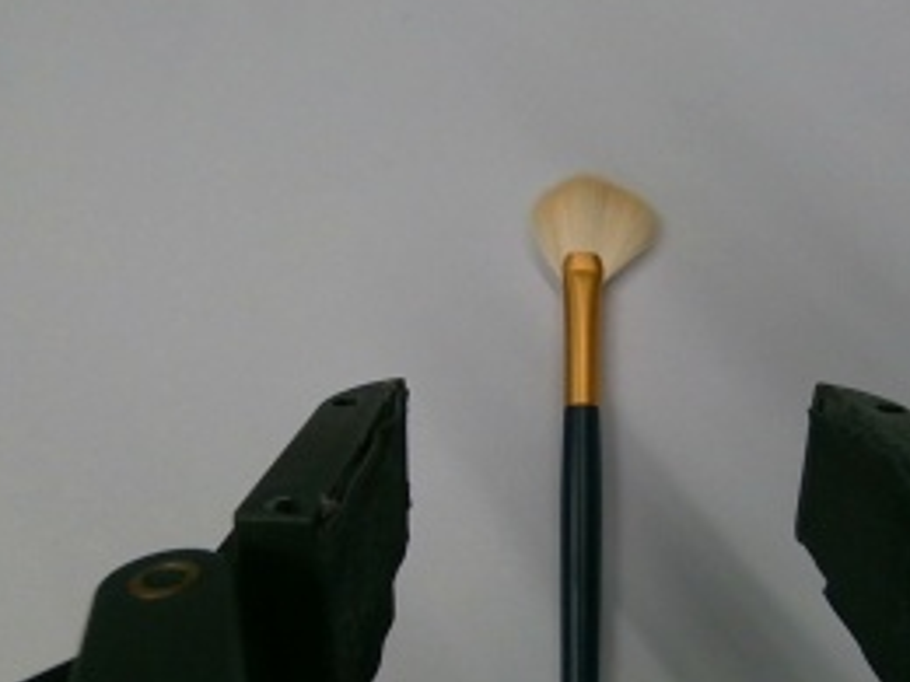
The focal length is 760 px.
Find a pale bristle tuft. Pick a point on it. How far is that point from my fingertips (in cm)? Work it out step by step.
Where the fingertips would meet: pixel (591, 422), depth ≈ 11.2 cm
Pale bristle tuft: pixel (589, 215), depth ≈ 17.5 cm
Forward = object depth - fingertip depth = 17.5 - 11.2 = 6.3 cm
Right of the fingertips ≈ 0.5 cm
Down from the fingertips ≈ -4.4 cm
Distance = √(forward² + right² + down²) = √(6.3² + 0.5² + (-4.4)²) = 7.7 cm
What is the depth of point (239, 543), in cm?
6.7
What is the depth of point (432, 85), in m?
0.20
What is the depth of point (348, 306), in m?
0.18
